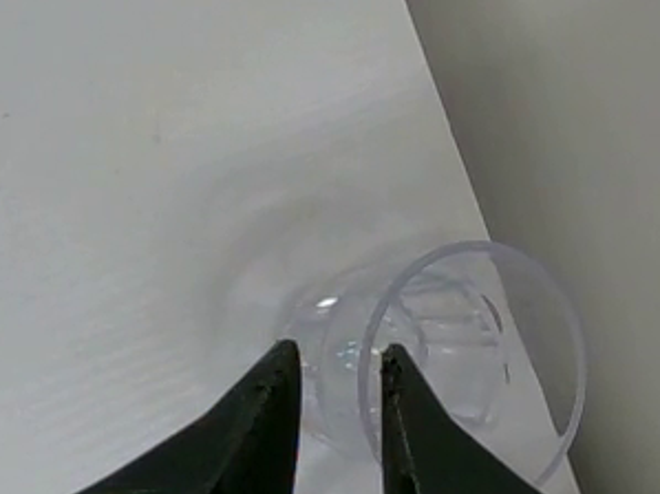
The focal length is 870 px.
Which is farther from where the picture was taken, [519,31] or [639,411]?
[639,411]

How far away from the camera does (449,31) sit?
0.370 metres

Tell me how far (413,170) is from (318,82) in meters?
0.053

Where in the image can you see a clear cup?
(475,358)

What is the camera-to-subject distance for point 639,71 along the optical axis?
0.999 ft

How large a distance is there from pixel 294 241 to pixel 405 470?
0.796 ft

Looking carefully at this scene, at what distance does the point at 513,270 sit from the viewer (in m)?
0.373

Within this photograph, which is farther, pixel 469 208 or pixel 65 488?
pixel 469 208

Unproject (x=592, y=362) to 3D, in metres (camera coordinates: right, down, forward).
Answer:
(0.119, 0.053, 0.387)

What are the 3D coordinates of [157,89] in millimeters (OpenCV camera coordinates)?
(-61, -56, 311)

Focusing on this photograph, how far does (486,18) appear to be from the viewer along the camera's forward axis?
1.176 ft

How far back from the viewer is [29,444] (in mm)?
287

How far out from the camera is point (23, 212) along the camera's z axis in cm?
28.9

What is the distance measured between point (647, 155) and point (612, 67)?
35 mm

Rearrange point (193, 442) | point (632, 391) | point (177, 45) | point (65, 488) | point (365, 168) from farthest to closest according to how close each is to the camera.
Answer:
point (632, 391)
point (365, 168)
point (177, 45)
point (65, 488)
point (193, 442)

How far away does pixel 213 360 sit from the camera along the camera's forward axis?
1.034ft

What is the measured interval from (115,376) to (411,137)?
0.150 m

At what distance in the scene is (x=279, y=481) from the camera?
11.2cm
